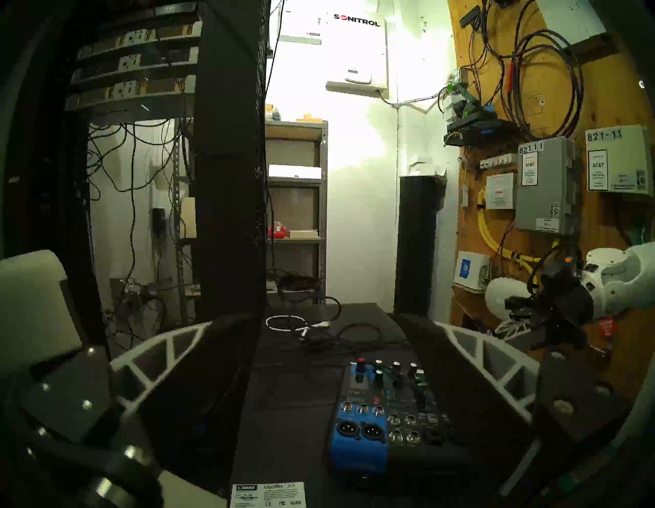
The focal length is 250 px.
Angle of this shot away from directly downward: 81°
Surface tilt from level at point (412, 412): 15°
